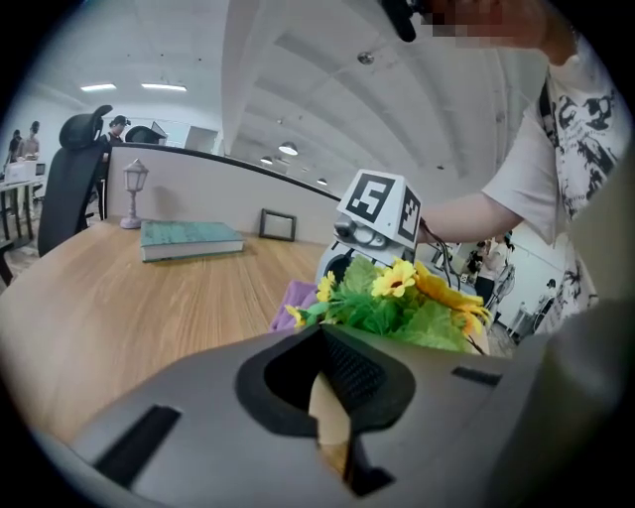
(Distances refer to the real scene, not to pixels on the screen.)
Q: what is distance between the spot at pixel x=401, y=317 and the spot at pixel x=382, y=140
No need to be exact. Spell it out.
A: Five hundred twenty-four centimetres.
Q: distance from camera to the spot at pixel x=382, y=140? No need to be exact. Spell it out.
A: Three hundred sixty-five centimetres.
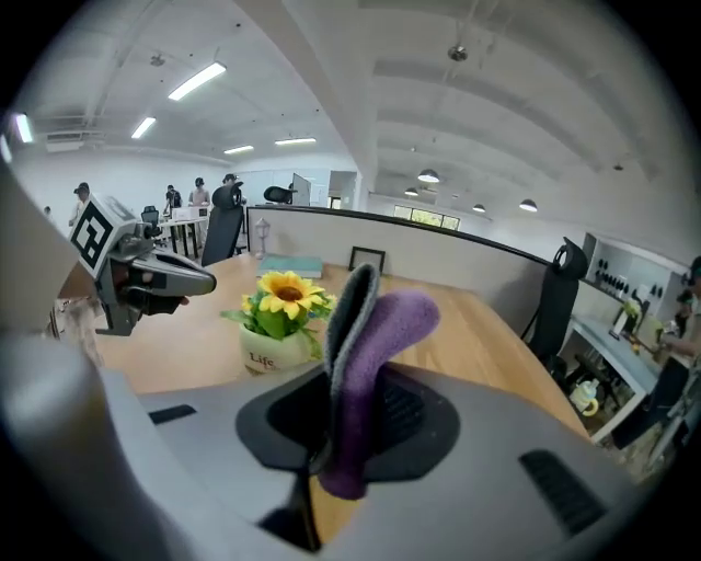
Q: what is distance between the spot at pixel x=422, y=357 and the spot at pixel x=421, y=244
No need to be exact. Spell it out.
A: Fifty-four centimetres.
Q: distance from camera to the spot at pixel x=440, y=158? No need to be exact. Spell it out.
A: Three hundred ninety centimetres.
